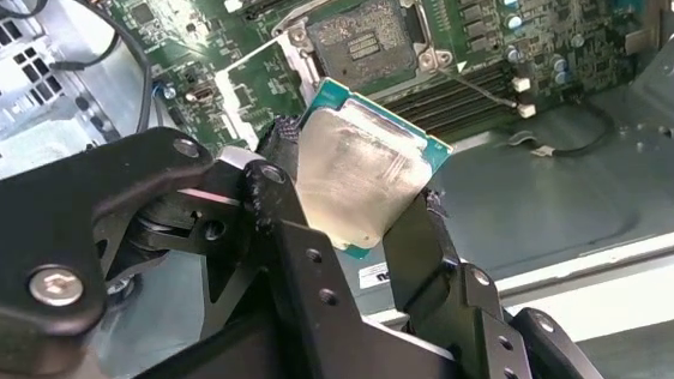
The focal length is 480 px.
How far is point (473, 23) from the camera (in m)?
0.29
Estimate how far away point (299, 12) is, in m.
0.29
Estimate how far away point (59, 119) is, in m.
0.25
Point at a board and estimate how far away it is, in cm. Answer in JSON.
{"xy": [493, 10], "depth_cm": 29.2}
